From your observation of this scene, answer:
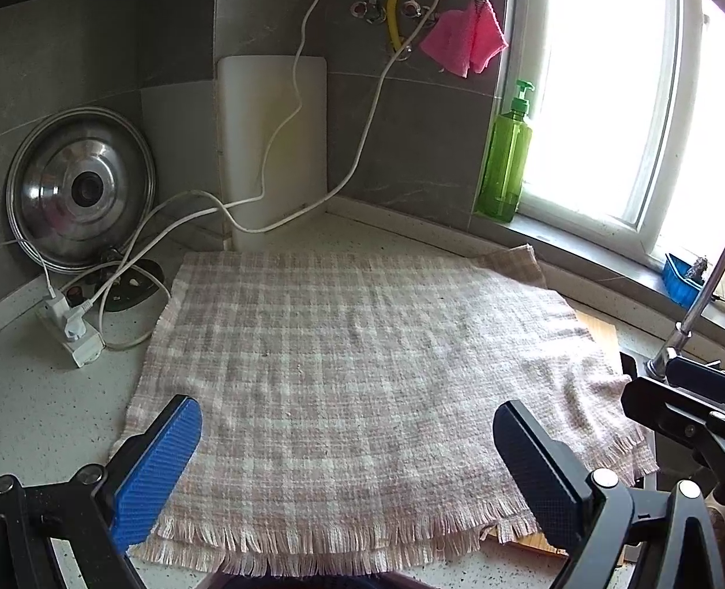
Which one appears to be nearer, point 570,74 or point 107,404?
point 107,404

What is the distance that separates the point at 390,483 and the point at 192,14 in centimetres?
68.1

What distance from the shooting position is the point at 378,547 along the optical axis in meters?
0.256

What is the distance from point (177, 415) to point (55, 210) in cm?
58.2

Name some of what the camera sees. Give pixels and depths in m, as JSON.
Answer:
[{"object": "white power strip", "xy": [72, 334], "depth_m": 0.363}, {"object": "plaid fringed cloth", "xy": [372, 375], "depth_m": 0.420}, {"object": "speckled countertop", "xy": [55, 398], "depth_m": 0.320}]

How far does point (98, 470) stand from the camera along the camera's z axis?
0.200 ft

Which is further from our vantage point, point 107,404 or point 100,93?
point 100,93

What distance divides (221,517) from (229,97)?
1.782ft

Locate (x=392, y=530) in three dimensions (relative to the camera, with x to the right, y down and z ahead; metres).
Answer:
(0.030, 0.212, 0.269)

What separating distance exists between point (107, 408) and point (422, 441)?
369 mm

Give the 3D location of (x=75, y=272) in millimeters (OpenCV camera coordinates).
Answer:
(-517, -43, 489)

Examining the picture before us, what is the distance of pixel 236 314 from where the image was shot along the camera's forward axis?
48.3 cm

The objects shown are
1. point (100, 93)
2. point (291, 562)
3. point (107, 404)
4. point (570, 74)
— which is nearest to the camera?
point (291, 562)

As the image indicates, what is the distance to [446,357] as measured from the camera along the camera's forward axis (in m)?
0.450

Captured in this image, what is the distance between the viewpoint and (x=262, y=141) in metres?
0.545

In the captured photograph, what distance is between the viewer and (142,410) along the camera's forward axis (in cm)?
33.0

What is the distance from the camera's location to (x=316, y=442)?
33.8cm

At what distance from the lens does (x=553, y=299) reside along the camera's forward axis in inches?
22.37
